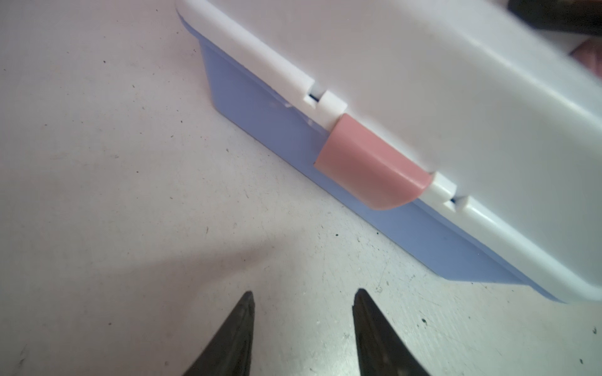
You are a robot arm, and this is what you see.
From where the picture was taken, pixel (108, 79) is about 0.160m away.
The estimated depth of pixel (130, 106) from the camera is 0.157m.
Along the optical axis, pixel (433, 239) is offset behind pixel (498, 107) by 0.069m.
